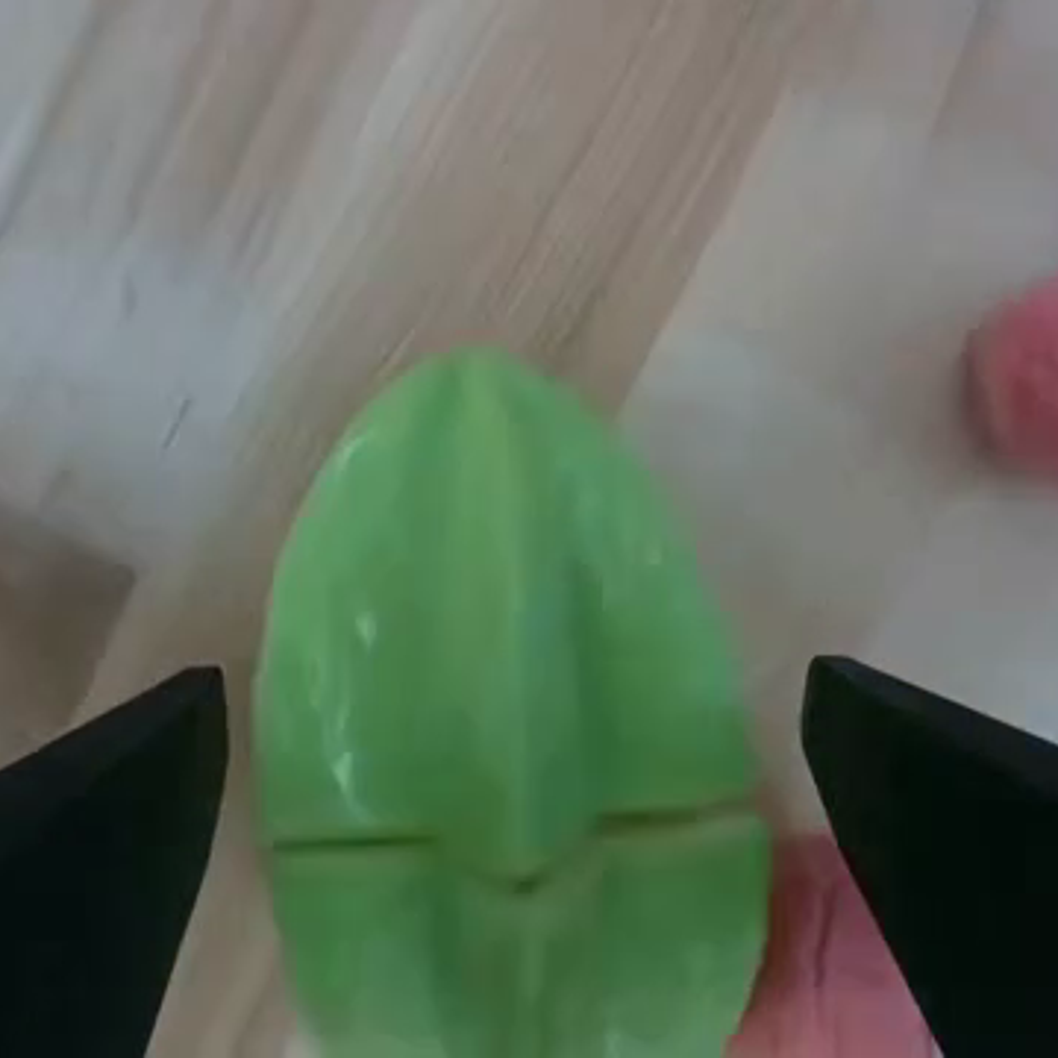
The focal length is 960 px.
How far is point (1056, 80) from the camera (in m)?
0.12
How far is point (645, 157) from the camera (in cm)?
11.7
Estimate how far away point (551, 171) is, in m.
0.12
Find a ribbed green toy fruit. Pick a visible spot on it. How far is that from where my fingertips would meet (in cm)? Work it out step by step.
Where the fingertips would meet: at (511, 706), depth ~ 11.0 cm
Ribbed green toy fruit: at (515, 836), depth ~ 8.3 cm
Forward = object depth - fingertip depth = 8.3 - 11.0 = -2.7 cm
Right of the fingertips ~ -0.2 cm
Down from the fingertips ~ 0.7 cm
Straight-line distance = sqrt(forward**2 + right**2 + down**2) = sqrt((-2.7)**2 + (-0.2)**2 + 0.7**2) = 2.8 cm
